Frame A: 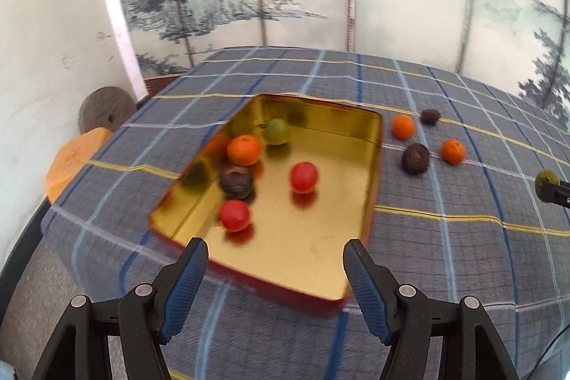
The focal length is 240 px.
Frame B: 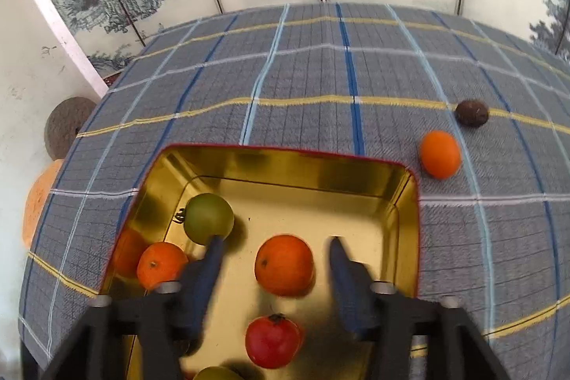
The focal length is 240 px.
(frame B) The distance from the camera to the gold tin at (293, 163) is 15.0 cm.
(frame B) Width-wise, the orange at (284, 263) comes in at 3.5 cm.
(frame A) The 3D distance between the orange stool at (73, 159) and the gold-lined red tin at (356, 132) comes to 89.5 cm.
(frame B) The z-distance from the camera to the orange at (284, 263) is 12.8 cm.
